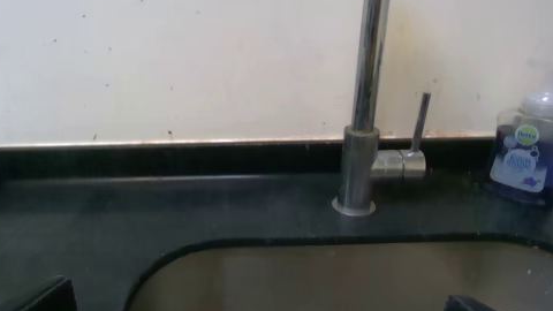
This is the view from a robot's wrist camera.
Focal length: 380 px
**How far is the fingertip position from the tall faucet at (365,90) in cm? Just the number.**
31.1

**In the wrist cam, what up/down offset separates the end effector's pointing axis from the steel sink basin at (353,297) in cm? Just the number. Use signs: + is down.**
23.4

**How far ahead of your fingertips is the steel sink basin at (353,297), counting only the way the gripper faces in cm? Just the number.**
22.1

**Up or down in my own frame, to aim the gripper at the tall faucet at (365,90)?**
down

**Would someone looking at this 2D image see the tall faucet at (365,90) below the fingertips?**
no

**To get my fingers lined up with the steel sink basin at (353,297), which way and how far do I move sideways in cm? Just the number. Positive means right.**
9.8

